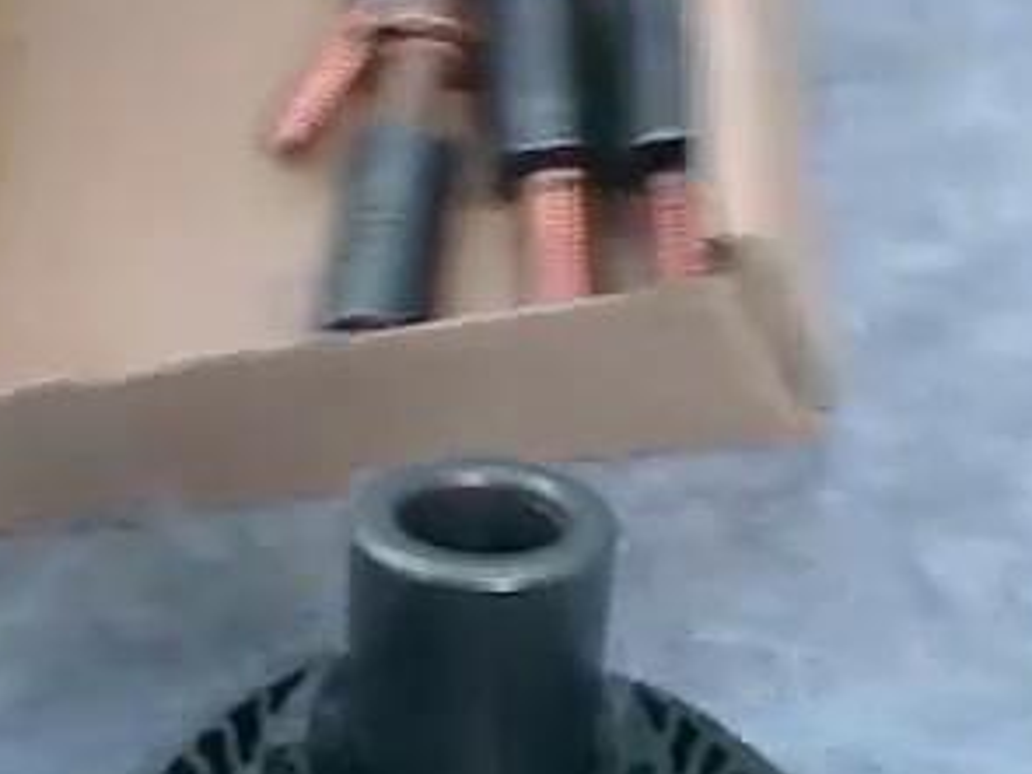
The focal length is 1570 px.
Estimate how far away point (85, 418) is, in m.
0.206
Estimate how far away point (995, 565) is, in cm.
20.0
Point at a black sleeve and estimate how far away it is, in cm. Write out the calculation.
Pixel: (456, 688)
Endpoints: (339, 721), (604, 735)
Size in the image = √((604 − 339)² + (735 − 721)²) = 265 px
Actual size ≈ 1.9 cm
Depth = focal length × actual size ÷ size in the image = 1570 × 1.9 ÷ 265 = 11.3 cm
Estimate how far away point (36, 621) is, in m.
0.245
